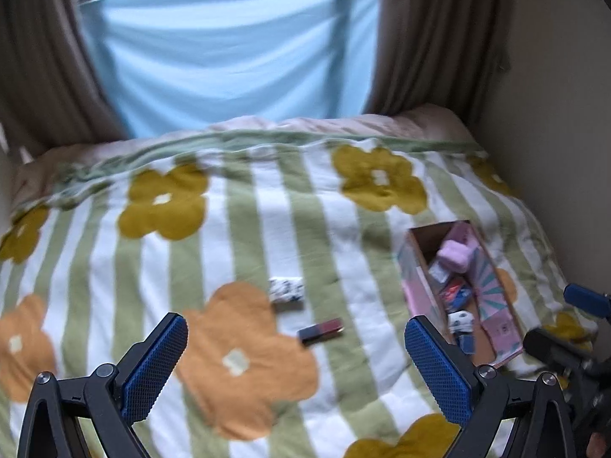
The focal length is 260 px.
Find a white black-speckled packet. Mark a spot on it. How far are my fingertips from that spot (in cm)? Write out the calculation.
Where the fingertips would meet: at (296, 311), depth ~ 13.1 cm
White black-speckled packet: at (285, 289), depth ~ 47.8 cm
Forward = object depth - fingertip depth = 47.8 - 13.1 = 34.7 cm
Right of the fingertips ~ -2.0 cm
Down from the fingertips ~ 5.0 cm
Straight-line distance = sqrt(forward**2 + right**2 + down**2) = sqrt(34.7**2 + (-2.0)**2 + 5.0**2) = 35.1 cm
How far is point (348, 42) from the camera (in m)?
0.81
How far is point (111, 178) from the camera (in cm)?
62.5
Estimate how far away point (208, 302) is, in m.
0.47
